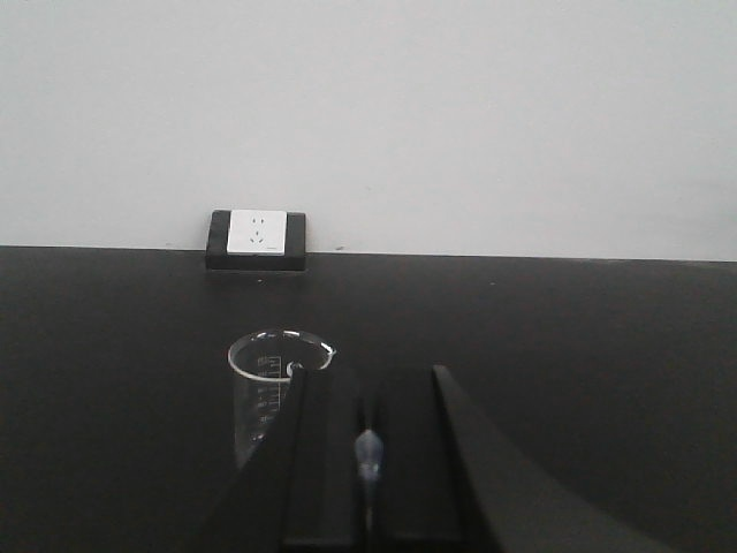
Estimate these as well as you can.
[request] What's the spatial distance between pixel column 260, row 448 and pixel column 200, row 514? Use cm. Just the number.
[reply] 34.8
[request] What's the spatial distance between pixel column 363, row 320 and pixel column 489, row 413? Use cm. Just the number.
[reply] 22.1
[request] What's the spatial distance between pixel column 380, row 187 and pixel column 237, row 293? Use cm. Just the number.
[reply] 29.7
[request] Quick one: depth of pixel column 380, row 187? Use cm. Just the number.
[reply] 92.0
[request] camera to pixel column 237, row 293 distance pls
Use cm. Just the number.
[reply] 76.7
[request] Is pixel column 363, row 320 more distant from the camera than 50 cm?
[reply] Yes.
